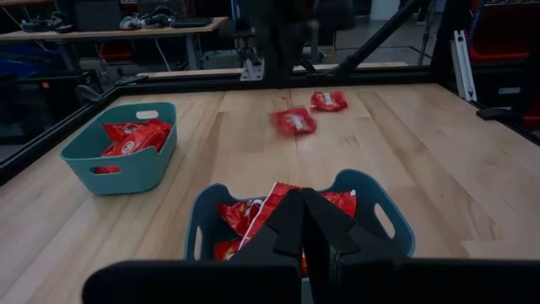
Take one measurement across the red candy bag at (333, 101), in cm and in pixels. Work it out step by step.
True span ≈ 6.6 cm
Edge pixels: (311, 101), (346, 101)
Span in pixels = 346 - 311 = 35 px
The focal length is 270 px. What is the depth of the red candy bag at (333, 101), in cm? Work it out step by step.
Depth = focal length * true span / span in pixels = 270 * 6.6 / 35 = 50.9 cm
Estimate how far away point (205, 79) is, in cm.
65.4
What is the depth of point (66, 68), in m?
2.713
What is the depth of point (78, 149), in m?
0.331
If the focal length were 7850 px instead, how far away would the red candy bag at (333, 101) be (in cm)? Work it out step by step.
Depth = focal length * true span / span in pixels = 7850 * 6.6 / 35 = 1480.3 cm
